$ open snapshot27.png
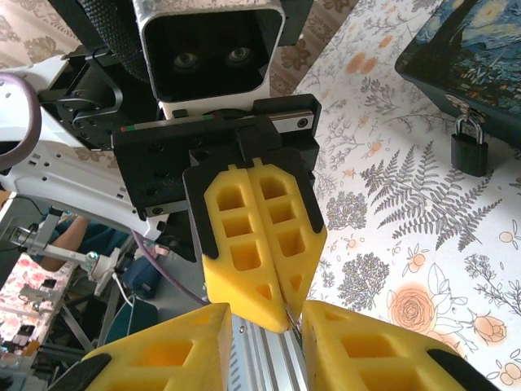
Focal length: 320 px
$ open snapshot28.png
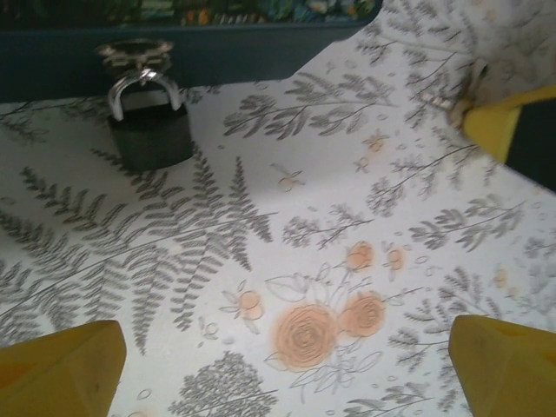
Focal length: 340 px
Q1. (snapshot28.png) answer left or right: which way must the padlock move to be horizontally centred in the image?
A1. Right

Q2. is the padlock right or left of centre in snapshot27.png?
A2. Right

